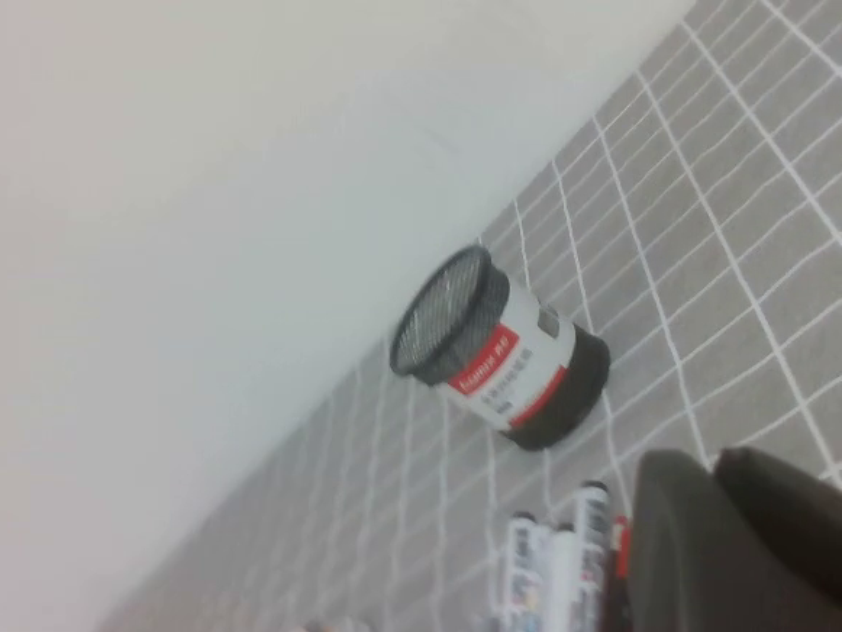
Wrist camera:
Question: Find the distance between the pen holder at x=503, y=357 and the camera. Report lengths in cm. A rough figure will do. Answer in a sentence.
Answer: From where the picture was taken, the pen holder at x=503, y=357 is about 48 cm away.

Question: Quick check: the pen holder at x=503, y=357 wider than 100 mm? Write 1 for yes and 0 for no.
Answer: 0

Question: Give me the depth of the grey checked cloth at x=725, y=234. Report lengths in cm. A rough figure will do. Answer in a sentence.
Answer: Along the camera's viewing axis, the grey checked cloth at x=725, y=234 is 48 cm out.

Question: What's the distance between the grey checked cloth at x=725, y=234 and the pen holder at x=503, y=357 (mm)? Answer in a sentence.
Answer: Between the grey checked cloth at x=725, y=234 and the pen holder at x=503, y=357, the distance is 137 mm.

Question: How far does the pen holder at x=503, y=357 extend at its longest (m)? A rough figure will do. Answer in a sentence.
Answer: The estimate for the length of the pen holder at x=503, y=357 is 0.13 m.

